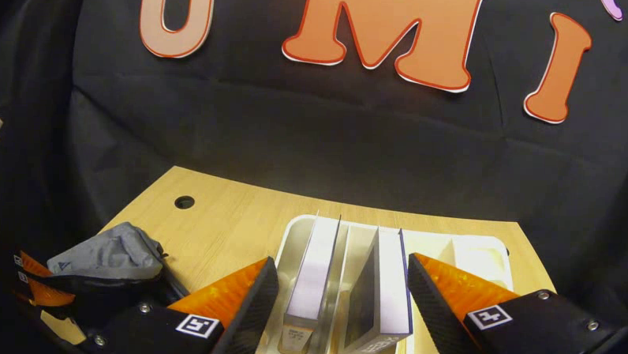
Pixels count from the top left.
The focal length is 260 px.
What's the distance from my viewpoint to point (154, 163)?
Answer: ~70.9 centimeters
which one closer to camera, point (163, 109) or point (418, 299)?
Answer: Point (418, 299)
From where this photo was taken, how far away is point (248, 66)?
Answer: ~45.5 centimeters
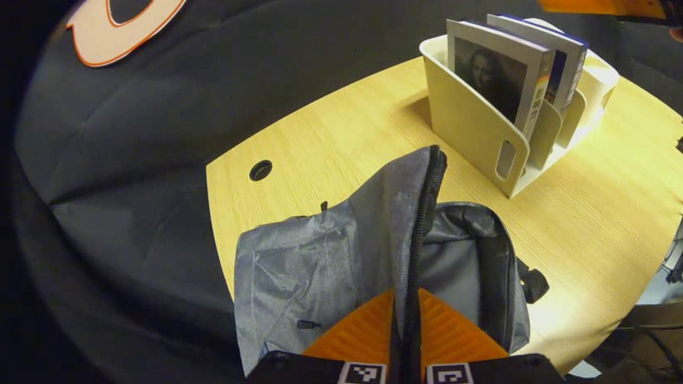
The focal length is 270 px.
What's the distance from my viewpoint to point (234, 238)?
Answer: ~47.0 centimeters
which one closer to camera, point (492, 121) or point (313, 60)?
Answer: Point (492, 121)
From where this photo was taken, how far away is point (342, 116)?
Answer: ~57.1 centimeters
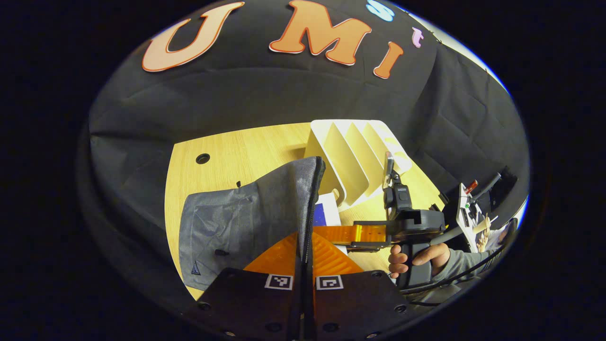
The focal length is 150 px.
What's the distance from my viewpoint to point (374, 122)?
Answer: ~49.9 centimeters
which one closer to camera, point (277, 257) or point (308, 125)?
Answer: Point (277, 257)
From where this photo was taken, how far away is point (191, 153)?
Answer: ~48.2 centimeters
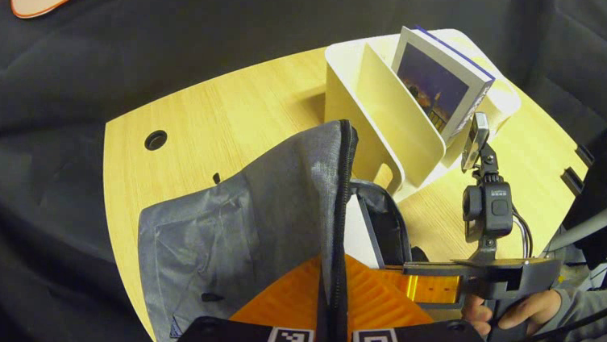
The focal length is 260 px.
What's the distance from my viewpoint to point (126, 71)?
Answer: ~42.9 centimeters
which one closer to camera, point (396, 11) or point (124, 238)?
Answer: Point (124, 238)
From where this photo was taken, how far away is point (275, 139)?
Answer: ~49.4 centimeters
